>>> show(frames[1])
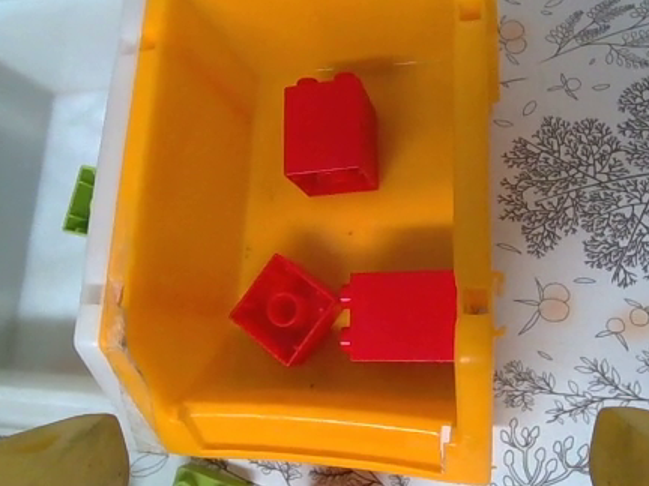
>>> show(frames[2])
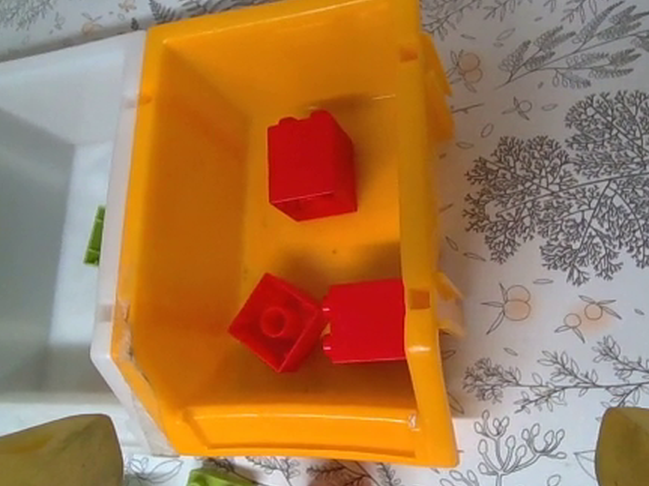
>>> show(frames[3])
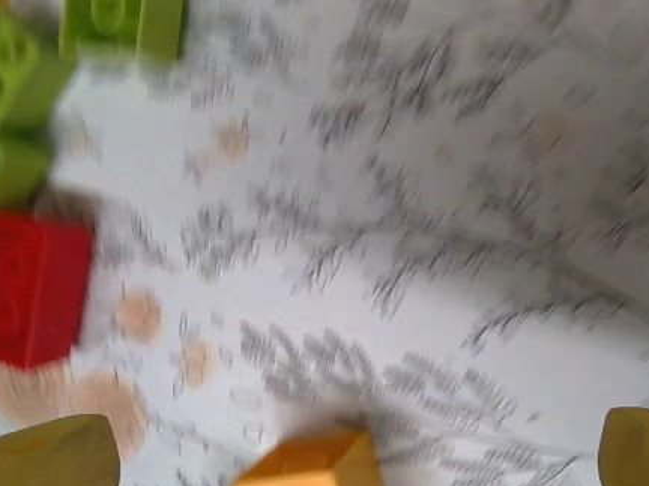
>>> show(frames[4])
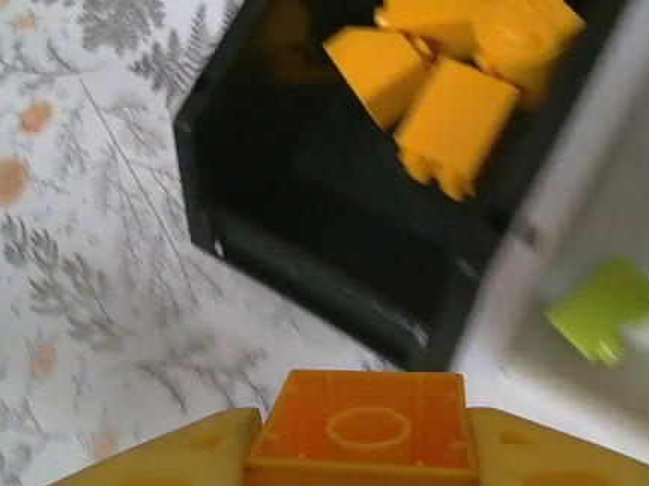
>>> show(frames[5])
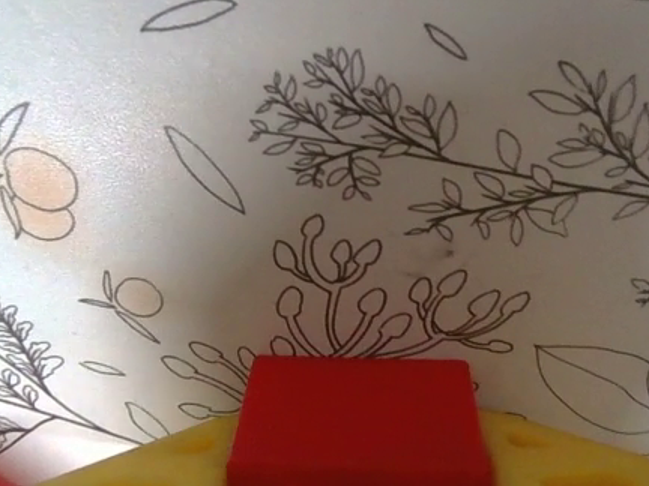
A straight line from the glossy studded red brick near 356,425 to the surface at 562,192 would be 3.9 centimetres long.
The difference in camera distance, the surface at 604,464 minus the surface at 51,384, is -2.4 centimetres.
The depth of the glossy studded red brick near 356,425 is 7.7 centimetres.
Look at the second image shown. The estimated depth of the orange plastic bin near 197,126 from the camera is 26.7 centimetres.
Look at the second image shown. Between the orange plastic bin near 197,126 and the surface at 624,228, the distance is 19.0 centimetres.
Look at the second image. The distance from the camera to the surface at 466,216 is 26.4 centimetres.
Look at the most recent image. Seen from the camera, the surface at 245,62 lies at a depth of 6.5 centimetres.
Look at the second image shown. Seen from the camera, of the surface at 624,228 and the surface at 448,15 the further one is the surface at 448,15.
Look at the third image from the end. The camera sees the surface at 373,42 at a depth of 17.4 centimetres.
